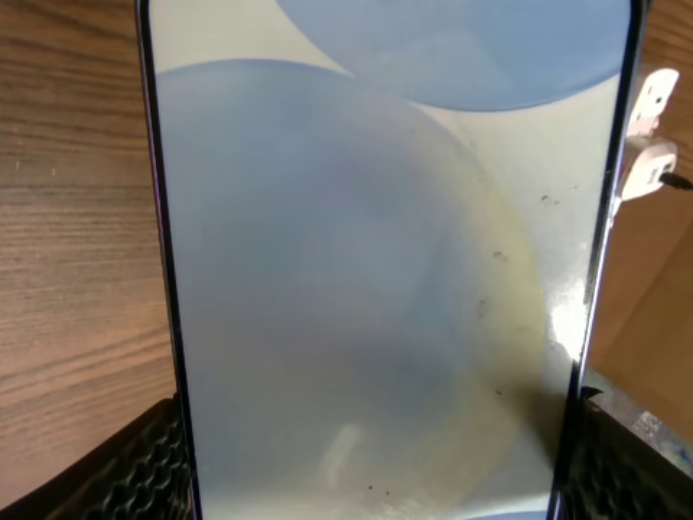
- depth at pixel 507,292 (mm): 79
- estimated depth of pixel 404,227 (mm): 76
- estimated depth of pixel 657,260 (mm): 729
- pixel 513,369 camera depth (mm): 83
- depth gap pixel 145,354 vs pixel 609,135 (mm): 214
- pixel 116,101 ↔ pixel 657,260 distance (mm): 797
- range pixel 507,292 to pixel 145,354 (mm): 260
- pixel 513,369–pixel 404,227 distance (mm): 33
